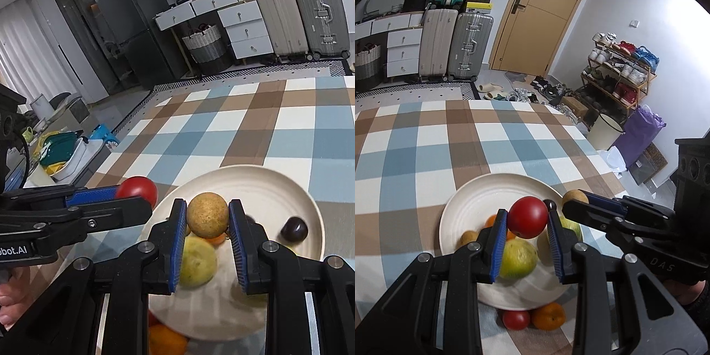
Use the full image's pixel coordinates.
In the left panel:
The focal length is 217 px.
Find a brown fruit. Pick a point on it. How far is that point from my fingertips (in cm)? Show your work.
Where the fingertips would meet: at (208, 212), depth: about 12.9 cm
Brown fruit: at (208, 215), depth: about 11.9 cm
Ahead = object depth - fingertip depth = 11.9 - 12.9 = -1.0 cm
Right of the fingertips: about 0.0 cm
Down from the fingertips: about -0.1 cm
Total distance = sqrt(ahead^2 + right^2 + down^2) = sqrt((-1.0)^2 + 0.0^2 + (-0.1)^2) = 1.0 cm
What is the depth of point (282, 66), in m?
1.81
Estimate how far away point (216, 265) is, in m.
0.20
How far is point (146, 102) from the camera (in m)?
2.37
